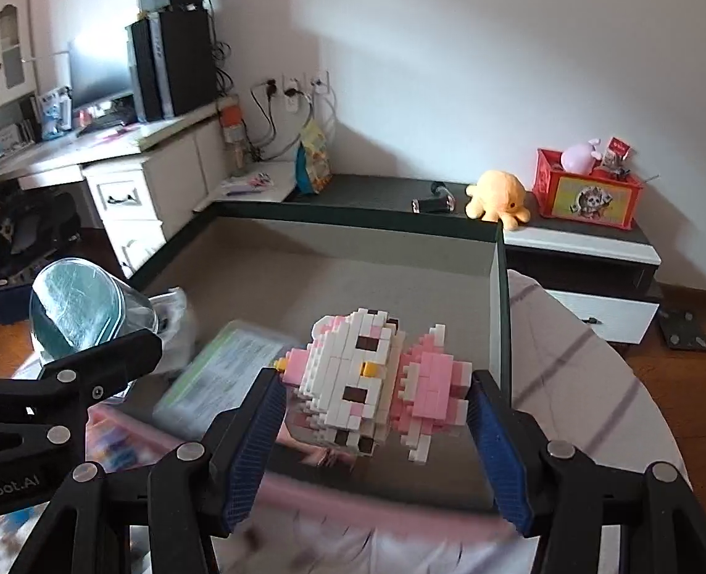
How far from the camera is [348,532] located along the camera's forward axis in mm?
168

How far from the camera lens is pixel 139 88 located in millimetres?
961

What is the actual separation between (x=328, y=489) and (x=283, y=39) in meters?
1.366

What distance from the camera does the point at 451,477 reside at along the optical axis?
18.5cm

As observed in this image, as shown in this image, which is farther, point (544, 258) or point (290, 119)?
point (290, 119)

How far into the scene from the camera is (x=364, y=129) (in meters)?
1.244

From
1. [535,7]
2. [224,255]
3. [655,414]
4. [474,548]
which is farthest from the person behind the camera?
[535,7]

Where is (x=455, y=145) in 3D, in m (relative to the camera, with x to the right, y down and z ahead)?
(0.345, -0.481, 1.198)

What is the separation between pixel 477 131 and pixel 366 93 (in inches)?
15.54

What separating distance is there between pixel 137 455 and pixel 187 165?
3.660ft

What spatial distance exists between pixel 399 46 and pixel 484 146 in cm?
44.2

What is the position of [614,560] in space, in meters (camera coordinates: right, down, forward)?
(0.136, 0.147, 0.125)

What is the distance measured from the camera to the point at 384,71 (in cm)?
110.7

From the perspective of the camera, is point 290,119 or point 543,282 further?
point 290,119

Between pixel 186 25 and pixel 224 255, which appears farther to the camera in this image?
pixel 186 25

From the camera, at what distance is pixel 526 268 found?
101.0 cm

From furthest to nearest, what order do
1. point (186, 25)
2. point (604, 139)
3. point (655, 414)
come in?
point (604, 139), point (186, 25), point (655, 414)

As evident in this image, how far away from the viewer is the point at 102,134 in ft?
3.630

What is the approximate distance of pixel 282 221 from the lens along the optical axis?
351mm

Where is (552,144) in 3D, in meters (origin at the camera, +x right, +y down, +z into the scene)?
(0.669, -0.484, 1.095)

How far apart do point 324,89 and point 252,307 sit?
3.683 feet

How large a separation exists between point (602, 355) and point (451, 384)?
8.39 inches

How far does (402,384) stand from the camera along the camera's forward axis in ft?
0.337
